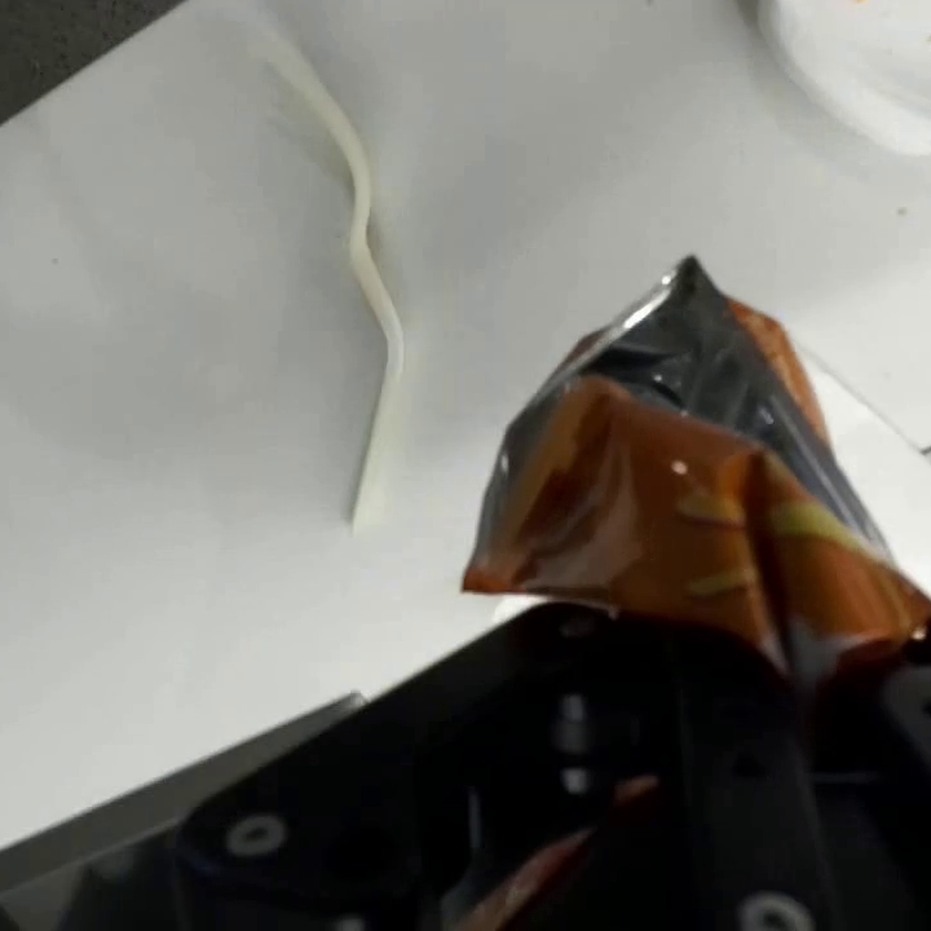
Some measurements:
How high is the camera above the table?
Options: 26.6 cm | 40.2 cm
26.6 cm
